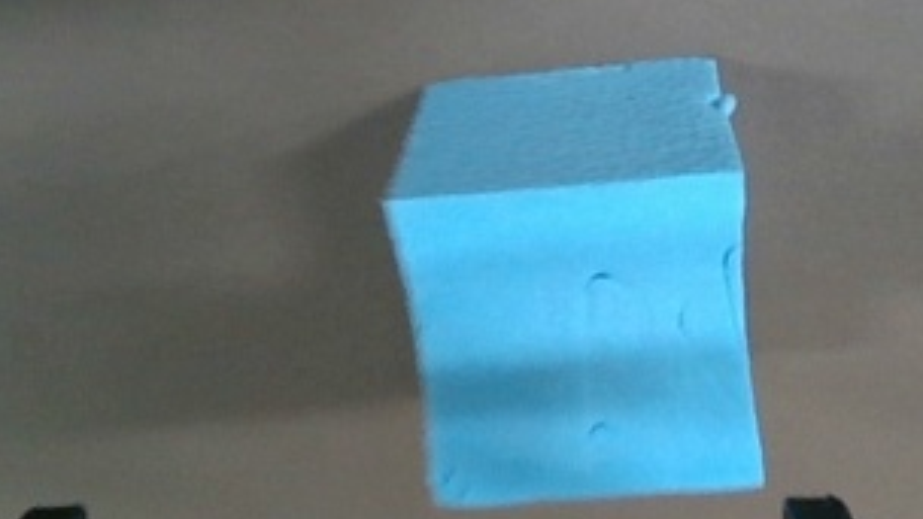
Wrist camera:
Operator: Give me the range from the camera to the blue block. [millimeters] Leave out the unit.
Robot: 177
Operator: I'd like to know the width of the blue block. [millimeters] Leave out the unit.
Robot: 51
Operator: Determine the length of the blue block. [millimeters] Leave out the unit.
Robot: 76
